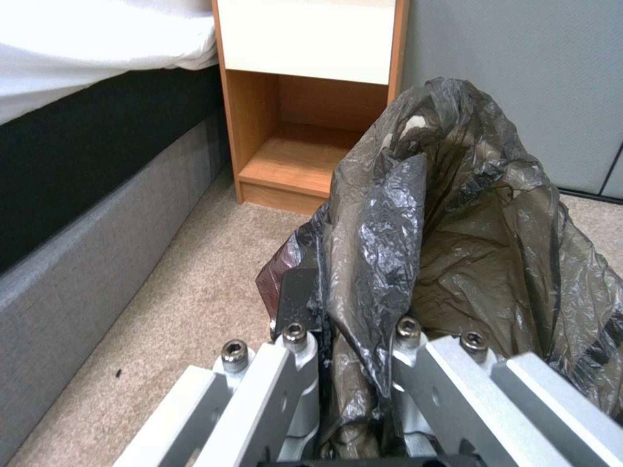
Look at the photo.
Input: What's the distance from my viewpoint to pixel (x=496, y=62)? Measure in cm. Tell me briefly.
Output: Judging by eye, pixel (x=496, y=62) is 77.1 cm from the camera.
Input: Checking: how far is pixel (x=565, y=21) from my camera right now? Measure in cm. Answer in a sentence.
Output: Seen from the camera, pixel (x=565, y=21) lies at a depth of 69.7 cm.
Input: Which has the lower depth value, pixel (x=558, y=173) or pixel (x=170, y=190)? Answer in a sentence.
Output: Of pixel (x=170, y=190) and pixel (x=558, y=173), the one nearer the lens is pixel (x=170, y=190).
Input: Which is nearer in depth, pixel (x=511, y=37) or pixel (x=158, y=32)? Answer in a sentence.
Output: Between pixel (x=511, y=37) and pixel (x=158, y=32), the one closer to the camera is pixel (x=158, y=32).
